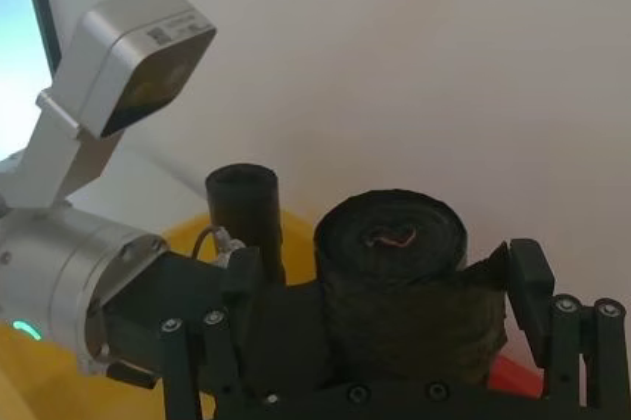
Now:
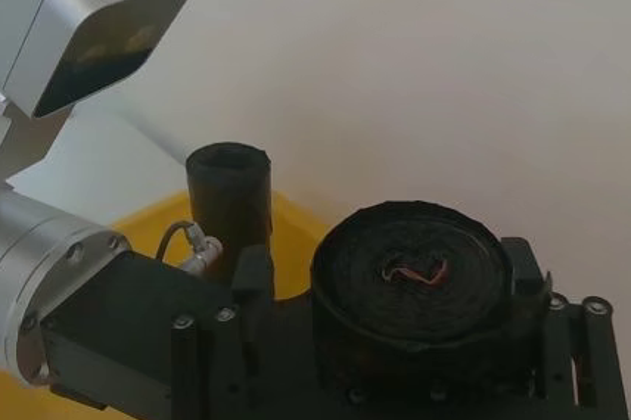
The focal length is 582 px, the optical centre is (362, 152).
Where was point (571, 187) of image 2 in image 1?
[535, 183]
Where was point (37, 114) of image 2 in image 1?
[103, 135]
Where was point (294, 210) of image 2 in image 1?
[301, 224]
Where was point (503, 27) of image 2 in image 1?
[468, 52]
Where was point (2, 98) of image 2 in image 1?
[76, 125]
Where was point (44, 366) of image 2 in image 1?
[105, 346]
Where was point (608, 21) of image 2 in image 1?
[549, 41]
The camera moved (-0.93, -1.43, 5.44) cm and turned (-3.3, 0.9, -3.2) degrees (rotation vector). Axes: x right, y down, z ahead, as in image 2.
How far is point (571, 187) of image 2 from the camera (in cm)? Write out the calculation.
Match in image 1: (535, 183)
Lens distortion: small
Without the rotation = (535, 183) rotated by (3.3, -0.9, 3.2) degrees = (524, 159)
Parallax in x = 524 − 571 = -47 px
Pixels from centre = 524 − 362 = 162 px
Depth = (focal length × move right − pixels from centre × move ahead) / parallax = (582 × (-0.93) − 162 × 5.44) / (-47) = (-541.26 − 881.28) / (-47) = -1422.54 / (-47) = 30.3 cm
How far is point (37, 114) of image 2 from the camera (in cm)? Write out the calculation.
Match in image 1: (103, 135)
Lens distortion: small
Without the rotation = (103, 135) rotated by (3.3, -0.9, 3.2) degrees = (93, 86)
Parallax in x = 93 − 37 = 56 px
Pixels from centre = 93 − 362 = -269 px
Depth = (focal length × move right − pixels from centre × move ahead) / parallax = (582 × (-0.93) − (-269) × 5.44) / 56 = (-541.26 − (-1463.36)) / 56 = 922.1 / 56 = 16.5 cm
